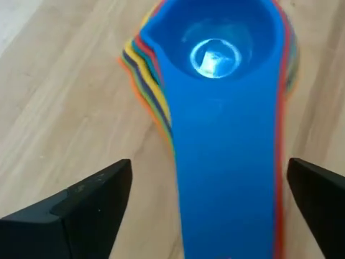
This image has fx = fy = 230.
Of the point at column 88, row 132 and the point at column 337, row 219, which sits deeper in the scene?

The point at column 88, row 132.

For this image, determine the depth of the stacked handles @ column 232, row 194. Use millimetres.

78 mm.

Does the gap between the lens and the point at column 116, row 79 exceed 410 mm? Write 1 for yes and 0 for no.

0

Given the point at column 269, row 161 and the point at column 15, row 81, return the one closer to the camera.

The point at column 269, row 161.

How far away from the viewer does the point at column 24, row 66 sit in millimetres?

186 mm.

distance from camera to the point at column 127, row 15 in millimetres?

192 mm.

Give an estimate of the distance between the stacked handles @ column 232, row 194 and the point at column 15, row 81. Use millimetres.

183 mm.

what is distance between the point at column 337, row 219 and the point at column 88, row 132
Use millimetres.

146 mm.

